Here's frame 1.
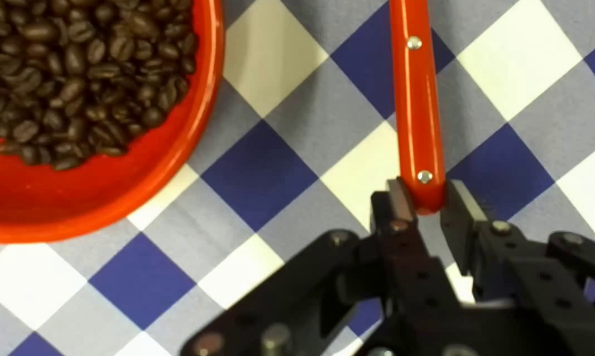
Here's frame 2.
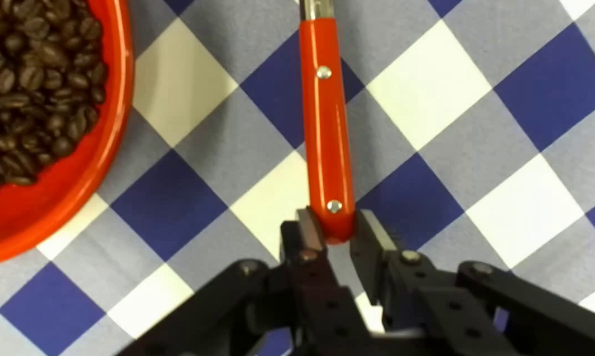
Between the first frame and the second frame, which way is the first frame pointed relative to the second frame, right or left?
left
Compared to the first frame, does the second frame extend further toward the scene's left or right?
right
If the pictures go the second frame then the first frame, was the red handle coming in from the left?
yes
